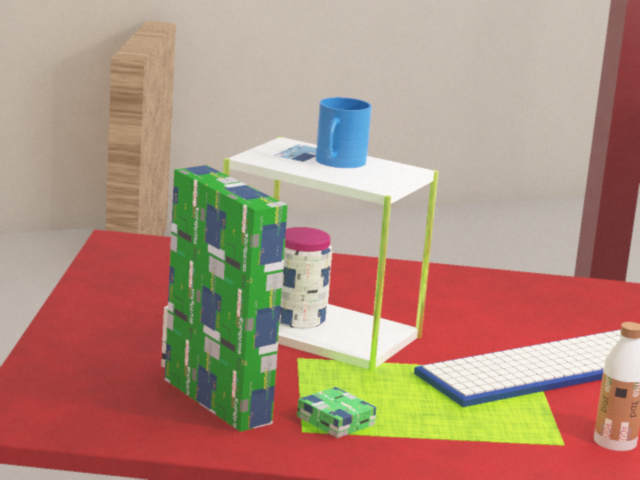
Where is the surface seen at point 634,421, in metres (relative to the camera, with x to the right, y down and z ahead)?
(0.444, 0.256, 2.309)

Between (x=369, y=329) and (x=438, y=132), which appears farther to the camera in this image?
(x=438, y=132)

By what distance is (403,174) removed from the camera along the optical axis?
2539mm

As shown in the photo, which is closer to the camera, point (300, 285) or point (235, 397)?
point (235, 397)

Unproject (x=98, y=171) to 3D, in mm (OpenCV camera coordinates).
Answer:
(-674, -209, 4977)

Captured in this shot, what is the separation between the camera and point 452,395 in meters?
2.432

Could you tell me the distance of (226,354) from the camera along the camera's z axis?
2.284 meters

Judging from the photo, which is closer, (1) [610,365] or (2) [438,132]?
(1) [610,365]

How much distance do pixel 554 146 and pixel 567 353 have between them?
309.6cm

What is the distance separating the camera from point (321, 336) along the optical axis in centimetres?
259.5

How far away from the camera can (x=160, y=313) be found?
2.678 m

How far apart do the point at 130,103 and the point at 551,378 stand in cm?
217.9

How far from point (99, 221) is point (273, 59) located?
2.418ft

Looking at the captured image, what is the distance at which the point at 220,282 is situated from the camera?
2.270 meters

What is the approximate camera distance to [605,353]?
2609 mm

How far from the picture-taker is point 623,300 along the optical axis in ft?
9.500

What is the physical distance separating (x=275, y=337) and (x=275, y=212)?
18.6 cm
